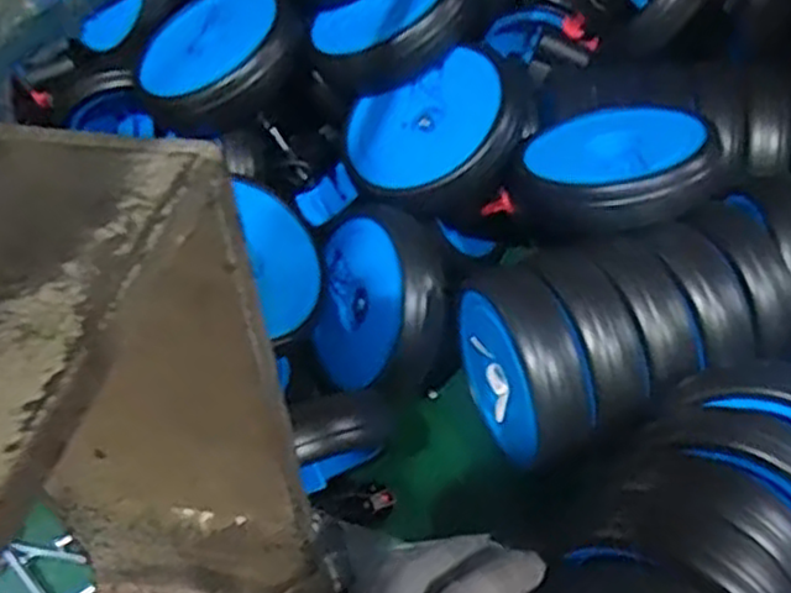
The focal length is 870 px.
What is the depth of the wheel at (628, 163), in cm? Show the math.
Opposite edges: (509, 189), (721, 162)
Physical span ≈ 13.8 cm
Span in pixels = √((721 − 509)² + (189 − 162)²) = 214 px
Distance = focal length × physical span / span in pixels = 870 × 13.8 / 214 = 56.1 cm
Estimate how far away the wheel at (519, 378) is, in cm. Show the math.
Opposite edges: (490, 269), (559, 455)
Physical span ≈ 12.1 cm
Span in pixels = √((559 − 490)² + (455 − 269)²) = 198 px
Distance = focal length × physical span / span in pixels = 870 × 12.1 / 198 = 53.2 cm
